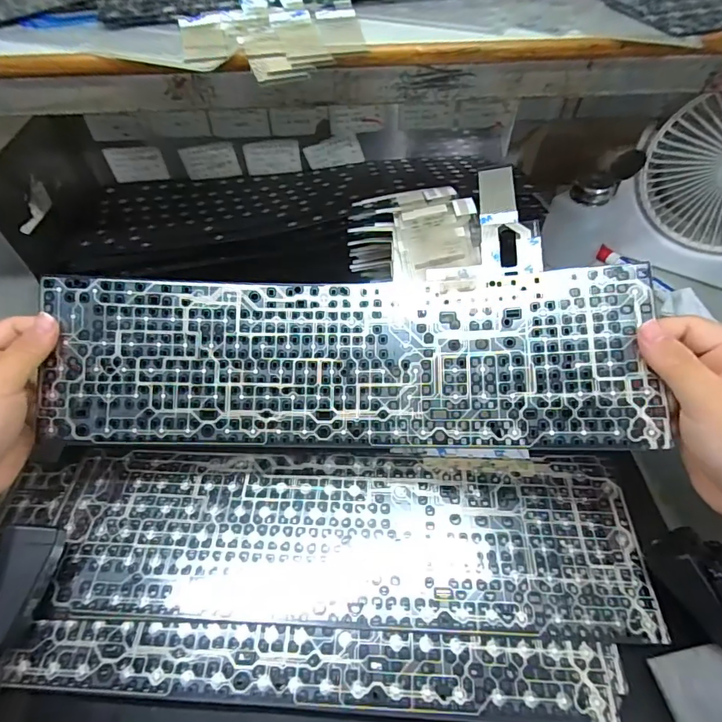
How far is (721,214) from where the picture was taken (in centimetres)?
46.0

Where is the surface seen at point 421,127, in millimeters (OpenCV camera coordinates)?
(66, -255, 496)

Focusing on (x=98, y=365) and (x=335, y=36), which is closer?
(x=335, y=36)

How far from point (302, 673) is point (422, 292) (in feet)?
0.87

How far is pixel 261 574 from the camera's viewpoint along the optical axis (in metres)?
0.31

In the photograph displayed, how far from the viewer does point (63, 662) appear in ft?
0.94

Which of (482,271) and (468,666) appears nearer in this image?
(468,666)

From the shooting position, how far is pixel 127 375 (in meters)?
0.34

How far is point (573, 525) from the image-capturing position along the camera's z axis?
1.086 feet

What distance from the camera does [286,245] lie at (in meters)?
0.42

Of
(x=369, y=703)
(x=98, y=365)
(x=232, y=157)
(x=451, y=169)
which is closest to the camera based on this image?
(x=369, y=703)

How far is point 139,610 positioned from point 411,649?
0.594 ft

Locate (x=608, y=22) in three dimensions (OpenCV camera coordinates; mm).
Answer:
(166, -227, 305)

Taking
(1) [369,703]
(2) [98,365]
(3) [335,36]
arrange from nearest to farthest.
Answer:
1. (1) [369,703]
2. (3) [335,36]
3. (2) [98,365]

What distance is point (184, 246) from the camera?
44.4cm

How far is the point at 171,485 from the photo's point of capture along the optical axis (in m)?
0.36

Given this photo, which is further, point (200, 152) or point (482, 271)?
point (200, 152)

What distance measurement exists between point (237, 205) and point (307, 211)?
87 millimetres

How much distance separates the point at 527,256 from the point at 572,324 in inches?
2.33

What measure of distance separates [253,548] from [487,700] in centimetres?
17.6

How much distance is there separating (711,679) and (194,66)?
48.8 cm

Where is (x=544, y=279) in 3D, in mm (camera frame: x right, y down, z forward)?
(129, -57, 318)

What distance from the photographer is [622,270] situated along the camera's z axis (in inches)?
11.96
